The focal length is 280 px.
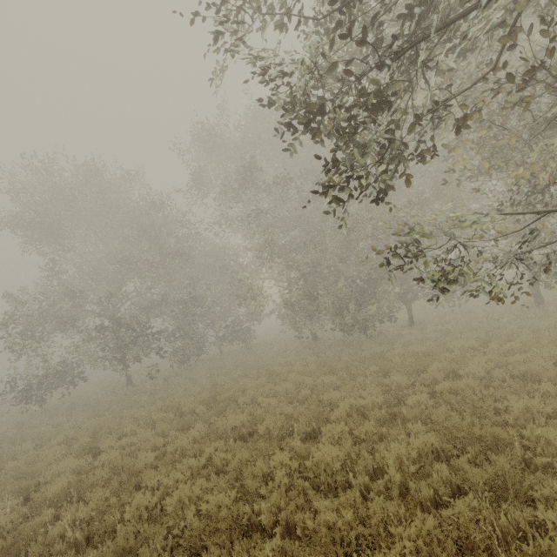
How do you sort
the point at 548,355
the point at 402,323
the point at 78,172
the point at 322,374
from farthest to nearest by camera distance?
the point at 402,323
the point at 78,172
the point at 322,374
the point at 548,355

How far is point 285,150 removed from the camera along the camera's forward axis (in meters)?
4.34

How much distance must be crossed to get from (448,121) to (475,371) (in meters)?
6.64

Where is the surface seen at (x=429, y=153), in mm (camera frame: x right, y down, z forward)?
(2232, -1846, 4117)

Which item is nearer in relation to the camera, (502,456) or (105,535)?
(502,456)

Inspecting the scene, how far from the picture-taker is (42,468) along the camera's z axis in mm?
8172

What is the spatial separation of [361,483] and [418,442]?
1315mm

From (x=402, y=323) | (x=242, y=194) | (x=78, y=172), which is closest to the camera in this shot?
(x=242, y=194)

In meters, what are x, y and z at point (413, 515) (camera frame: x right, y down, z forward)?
(2.02, 3.55, 4.16)

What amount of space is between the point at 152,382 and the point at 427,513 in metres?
18.8

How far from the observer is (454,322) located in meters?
15.4

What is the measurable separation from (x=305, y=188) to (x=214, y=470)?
42.4 ft

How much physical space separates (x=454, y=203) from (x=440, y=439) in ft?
43.8

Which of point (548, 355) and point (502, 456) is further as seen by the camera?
point (548, 355)

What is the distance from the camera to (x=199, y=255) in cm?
2525

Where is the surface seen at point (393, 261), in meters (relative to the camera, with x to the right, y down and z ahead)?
(6.27, -0.92, 15.14)

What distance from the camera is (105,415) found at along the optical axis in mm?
13430

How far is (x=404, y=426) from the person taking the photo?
22.2 ft

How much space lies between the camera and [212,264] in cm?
2339

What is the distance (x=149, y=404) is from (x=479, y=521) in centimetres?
1425

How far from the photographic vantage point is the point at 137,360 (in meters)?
15.8

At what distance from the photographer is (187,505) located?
16.1 feet
